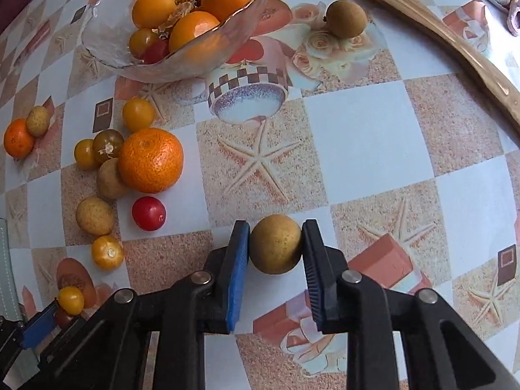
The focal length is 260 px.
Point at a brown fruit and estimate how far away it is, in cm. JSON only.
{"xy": [275, 244], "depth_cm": 10.2}
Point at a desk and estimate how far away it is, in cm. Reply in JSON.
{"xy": [364, 138], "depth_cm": 13.9}
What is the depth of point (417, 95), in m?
0.14
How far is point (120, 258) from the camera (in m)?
0.13
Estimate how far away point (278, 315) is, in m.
0.12
